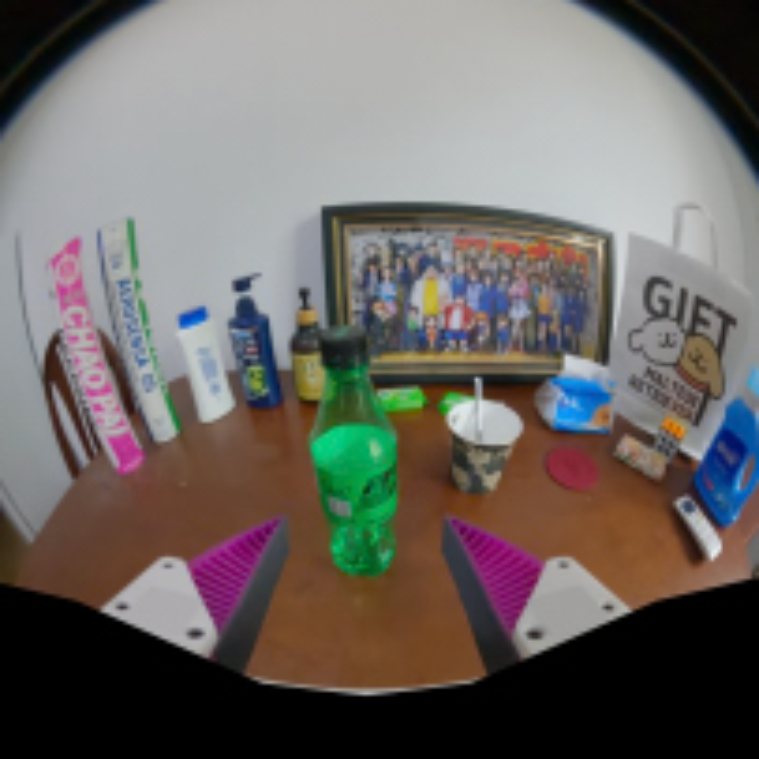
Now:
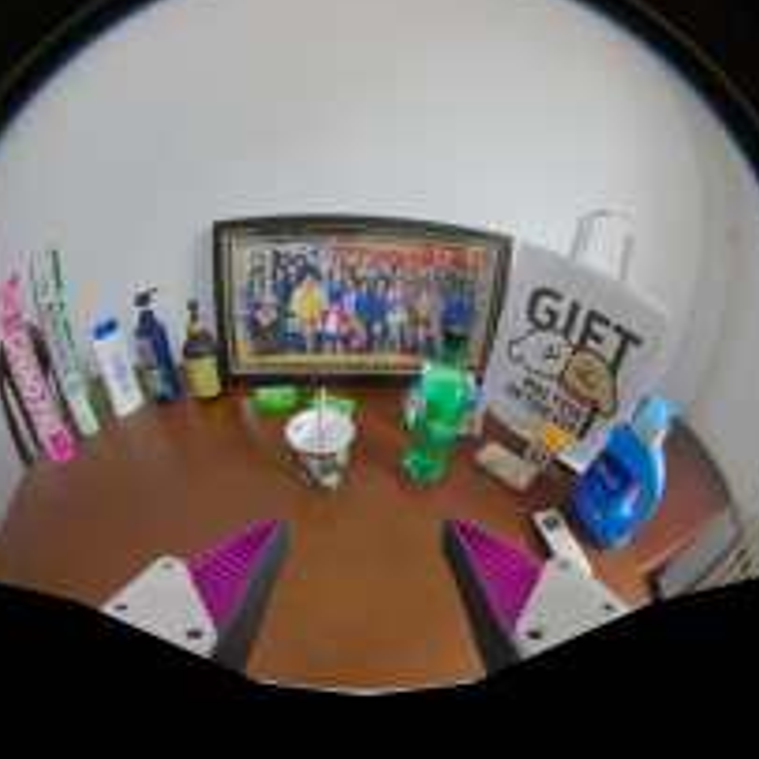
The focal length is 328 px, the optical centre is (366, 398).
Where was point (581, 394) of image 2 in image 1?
[695, 379]
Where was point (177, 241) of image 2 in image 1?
[274, 231]
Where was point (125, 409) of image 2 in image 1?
[212, 412]
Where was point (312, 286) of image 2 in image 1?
[434, 278]
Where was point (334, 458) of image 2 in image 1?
[503, 452]
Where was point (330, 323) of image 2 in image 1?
[454, 319]
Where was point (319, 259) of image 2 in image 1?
[440, 251]
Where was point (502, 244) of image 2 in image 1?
[605, 240]
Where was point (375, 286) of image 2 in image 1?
[498, 279]
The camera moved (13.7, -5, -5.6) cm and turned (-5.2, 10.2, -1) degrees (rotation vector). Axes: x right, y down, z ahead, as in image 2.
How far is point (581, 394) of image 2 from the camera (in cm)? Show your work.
In image 1: (695, 379)
Lens distortion: too large to triangulate
Depth by eye ≈ 47.8 cm
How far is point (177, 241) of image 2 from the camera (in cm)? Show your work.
In image 1: (274, 231)
Lens distortion: too large to triangulate
Depth by eye ≈ 57.4 cm
